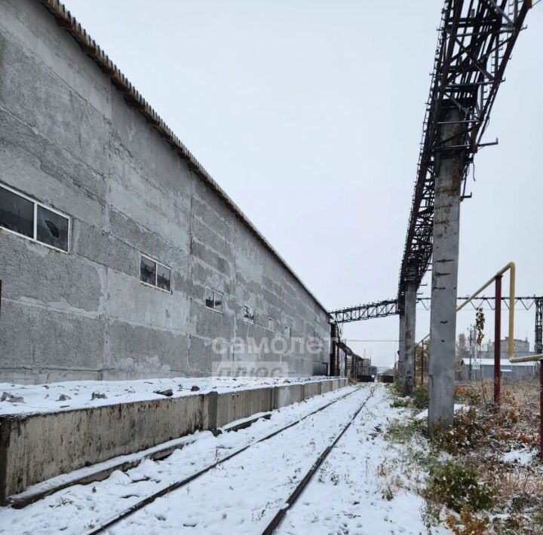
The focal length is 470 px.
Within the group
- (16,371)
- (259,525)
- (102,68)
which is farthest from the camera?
(102,68)

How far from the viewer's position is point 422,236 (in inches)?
867

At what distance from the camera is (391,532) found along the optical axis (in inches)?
189

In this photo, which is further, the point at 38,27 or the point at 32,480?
the point at 38,27

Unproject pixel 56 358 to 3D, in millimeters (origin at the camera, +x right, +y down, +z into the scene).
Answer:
(-3275, 1387, 7246)

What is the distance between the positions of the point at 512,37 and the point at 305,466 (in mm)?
8818

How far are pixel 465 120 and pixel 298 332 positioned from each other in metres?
19.0

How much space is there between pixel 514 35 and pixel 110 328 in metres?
9.47

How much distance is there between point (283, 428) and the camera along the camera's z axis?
1138cm

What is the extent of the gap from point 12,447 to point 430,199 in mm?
16458

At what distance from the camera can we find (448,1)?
942 centimetres

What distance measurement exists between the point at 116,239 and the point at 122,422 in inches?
141

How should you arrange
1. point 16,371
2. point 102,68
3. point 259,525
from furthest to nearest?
point 102,68, point 16,371, point 259,525

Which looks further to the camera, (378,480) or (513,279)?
(513,279)

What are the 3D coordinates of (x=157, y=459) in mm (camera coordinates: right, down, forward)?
(-1761, 2978, 7367)

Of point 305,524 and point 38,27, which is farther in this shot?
point 38,27

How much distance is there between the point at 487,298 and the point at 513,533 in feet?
130

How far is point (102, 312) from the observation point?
842 centimetres

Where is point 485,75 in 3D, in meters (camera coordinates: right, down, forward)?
(4.54, -4.07, 10.07)

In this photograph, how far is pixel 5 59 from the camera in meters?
6.41

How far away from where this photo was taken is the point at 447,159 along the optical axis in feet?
39.2

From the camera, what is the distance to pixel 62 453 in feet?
18.0

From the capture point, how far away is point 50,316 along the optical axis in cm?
714
